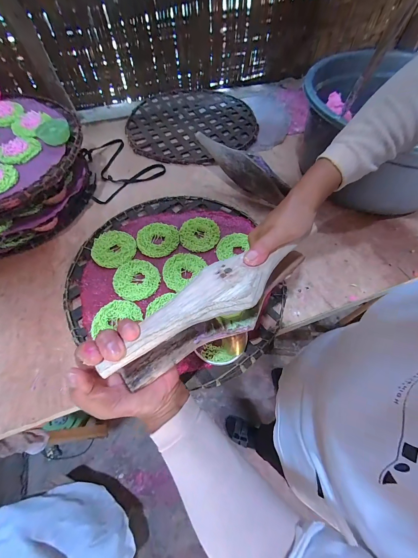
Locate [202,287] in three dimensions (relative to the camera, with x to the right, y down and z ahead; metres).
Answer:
(-0.006, 0.009, 0.235)

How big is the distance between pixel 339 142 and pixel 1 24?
2.978 ft

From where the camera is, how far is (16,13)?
1.750 feet

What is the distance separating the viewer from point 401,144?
24.5 cm

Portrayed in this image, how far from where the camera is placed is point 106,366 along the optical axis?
0.20 metres

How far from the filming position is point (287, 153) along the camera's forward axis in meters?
0.66

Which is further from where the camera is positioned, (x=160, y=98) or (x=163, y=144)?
(x=160, y=98)

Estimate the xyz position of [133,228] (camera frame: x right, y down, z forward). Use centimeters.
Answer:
(-15.3, -10.3, 48.2)

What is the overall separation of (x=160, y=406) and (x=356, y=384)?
0.20m

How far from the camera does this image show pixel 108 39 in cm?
69.1

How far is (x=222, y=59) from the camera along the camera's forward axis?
0.79 meters

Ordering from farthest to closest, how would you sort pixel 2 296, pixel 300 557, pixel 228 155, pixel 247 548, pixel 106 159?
1. pixel 106 159
2. pixel 228 155
3. pixel 2 296
4. pixel 247 548
5. pixel 300 557

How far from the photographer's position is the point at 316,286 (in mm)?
436

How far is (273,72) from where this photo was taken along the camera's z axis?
877 millimetres

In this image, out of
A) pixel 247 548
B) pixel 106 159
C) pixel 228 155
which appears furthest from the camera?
pixel 106 159

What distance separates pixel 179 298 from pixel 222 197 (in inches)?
15.36

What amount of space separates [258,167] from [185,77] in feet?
1.84

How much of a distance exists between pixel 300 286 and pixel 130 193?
16.73 inches

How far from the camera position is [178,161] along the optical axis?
59.8cm

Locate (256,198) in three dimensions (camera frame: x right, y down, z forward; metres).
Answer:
(0.108, -0.183, 0.542)

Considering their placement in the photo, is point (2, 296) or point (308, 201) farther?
point (2, 296)

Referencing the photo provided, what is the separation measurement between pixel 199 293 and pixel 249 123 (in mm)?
667

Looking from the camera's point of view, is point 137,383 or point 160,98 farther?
point 160,98
